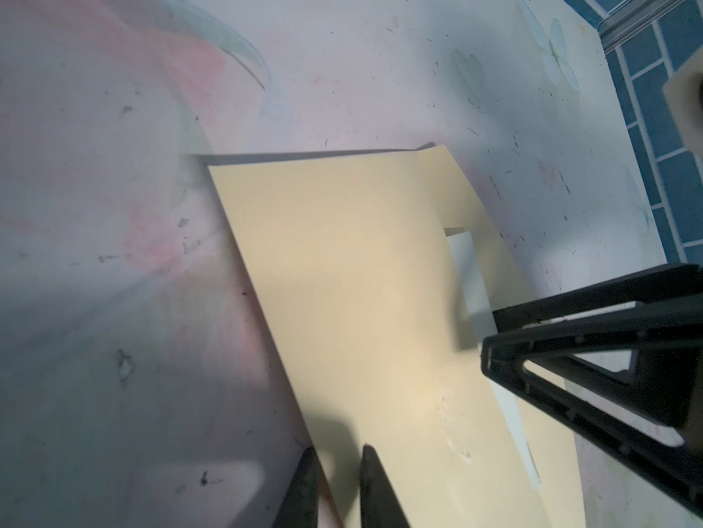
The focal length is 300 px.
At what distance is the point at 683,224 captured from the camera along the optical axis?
1.539 ft

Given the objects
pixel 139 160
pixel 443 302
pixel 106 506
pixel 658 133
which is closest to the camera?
pixel 106 506

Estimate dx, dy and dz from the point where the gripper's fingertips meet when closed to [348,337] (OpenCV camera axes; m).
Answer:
(0.004, -0.032, 0.019)

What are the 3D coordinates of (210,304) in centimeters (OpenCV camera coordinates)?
(-4.4, 1.2, 8.9)

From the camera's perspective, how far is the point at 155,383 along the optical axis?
76 millimetres

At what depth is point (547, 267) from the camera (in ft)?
0.735

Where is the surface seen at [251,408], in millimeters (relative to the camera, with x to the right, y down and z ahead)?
(-31, 42, 88)

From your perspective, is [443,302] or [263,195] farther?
[443,302]

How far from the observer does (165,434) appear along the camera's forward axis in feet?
0.244

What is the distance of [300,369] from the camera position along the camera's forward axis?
9.7cm

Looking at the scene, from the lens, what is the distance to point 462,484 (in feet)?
0.397

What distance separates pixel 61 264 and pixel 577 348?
0.513 ft

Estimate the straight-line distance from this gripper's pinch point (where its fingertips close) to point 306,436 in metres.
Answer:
0.012

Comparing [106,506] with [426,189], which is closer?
[106,506]

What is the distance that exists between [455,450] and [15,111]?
0.179 metres

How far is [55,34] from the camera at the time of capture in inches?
3.33

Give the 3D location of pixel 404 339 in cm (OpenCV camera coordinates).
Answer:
(2.2, 3.0, 12.2)

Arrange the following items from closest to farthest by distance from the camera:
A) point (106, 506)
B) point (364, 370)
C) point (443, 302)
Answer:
point (106, 506) → point (364, 370) → point (443, 302)

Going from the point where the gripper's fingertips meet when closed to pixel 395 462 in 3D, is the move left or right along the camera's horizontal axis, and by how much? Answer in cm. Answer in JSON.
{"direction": "right", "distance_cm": 2.2}

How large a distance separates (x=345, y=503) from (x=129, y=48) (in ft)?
0.508

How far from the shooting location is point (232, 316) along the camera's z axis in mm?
91

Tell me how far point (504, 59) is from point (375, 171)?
202 millimetres

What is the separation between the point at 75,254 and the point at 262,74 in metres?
0.090

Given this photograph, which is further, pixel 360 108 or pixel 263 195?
pixel 360 108

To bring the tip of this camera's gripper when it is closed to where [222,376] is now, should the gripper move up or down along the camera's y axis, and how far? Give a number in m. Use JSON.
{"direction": "up", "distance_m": 0.026}

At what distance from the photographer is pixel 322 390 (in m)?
0.099

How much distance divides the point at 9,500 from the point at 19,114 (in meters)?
0.087
